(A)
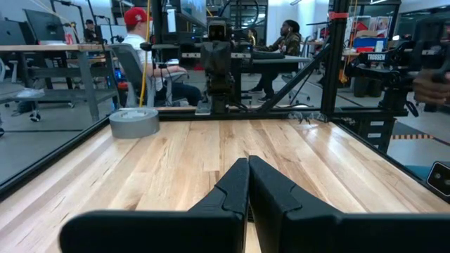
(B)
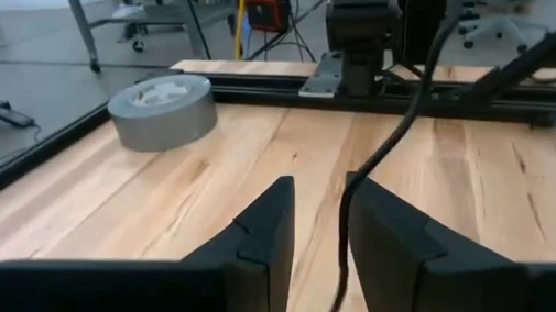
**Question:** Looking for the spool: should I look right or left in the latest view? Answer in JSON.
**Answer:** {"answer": "left"}

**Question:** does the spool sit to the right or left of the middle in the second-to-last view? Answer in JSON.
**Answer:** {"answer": "left"}

